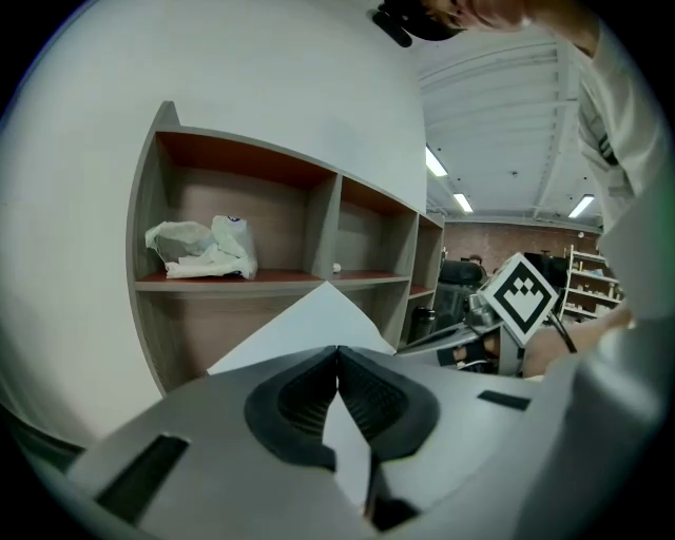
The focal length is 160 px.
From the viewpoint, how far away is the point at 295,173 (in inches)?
11.03

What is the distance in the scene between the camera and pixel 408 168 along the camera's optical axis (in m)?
0.619

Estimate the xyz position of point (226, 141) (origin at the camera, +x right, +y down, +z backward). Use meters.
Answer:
(-0.161, -0.184, -0.165)

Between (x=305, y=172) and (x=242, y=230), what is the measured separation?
0.535ft

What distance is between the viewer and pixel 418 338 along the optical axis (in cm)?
55.9

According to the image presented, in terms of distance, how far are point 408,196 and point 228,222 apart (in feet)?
2.280

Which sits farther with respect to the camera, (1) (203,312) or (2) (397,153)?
(2) (397,153)

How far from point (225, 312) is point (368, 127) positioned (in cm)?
72.8

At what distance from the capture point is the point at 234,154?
0.203 meters

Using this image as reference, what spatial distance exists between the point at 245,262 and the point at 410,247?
0.459m

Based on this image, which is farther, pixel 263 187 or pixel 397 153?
pixel 397 153

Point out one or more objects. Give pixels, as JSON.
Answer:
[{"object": "paper", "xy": [306, 324]}]

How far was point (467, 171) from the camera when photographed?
7.023ft

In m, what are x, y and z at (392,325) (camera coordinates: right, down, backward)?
(0.194, 0.200, -0.525)

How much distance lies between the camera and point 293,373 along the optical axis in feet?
0.223

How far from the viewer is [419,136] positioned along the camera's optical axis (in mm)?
659

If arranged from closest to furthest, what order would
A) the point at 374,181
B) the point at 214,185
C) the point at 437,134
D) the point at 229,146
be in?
the point at 229,146, the point at 214,185, the point at 374,181, the point at 437,134

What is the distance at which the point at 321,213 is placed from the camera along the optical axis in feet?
1.042
